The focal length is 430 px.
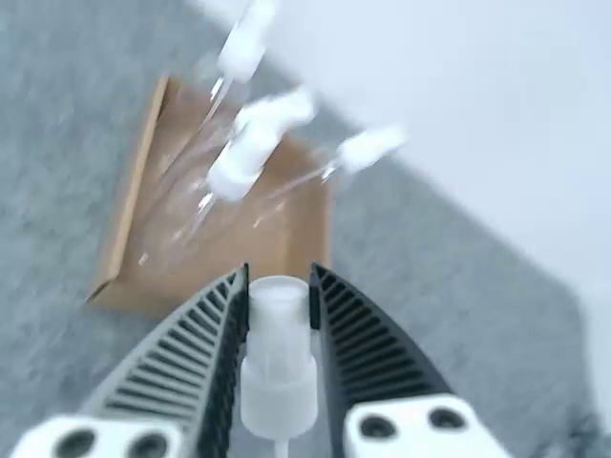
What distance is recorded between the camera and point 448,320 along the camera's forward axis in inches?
21.42

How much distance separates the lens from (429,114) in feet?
1.731

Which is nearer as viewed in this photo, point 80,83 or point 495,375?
point 80,83

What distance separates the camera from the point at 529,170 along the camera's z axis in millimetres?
557

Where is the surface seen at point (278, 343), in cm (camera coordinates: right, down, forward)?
(-0.8, 3.5, 13.2)

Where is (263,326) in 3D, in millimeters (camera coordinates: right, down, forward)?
(-12, 29, 131)

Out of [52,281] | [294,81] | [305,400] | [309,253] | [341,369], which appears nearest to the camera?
[341,369]

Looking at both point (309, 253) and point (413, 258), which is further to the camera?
point (413, 258)

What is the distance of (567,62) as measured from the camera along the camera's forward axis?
17.30 inches

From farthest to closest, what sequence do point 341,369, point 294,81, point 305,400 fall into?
point 294,81
point 305,400
point 341,369

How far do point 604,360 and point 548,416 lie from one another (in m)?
0.171

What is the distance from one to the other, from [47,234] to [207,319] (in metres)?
0.242

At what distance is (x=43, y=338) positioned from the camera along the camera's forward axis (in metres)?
0.278

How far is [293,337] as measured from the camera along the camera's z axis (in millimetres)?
133

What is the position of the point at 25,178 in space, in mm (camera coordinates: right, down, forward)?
(-194, -37, 302)

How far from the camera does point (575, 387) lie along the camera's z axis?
0.655 m

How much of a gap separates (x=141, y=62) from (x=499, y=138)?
1.359ft

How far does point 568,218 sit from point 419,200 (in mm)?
213

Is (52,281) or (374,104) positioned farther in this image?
(374,104)

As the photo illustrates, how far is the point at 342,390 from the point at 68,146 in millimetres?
323

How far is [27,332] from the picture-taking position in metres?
0.274

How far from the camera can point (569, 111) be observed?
47.9cm

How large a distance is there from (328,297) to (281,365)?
3.0 cm
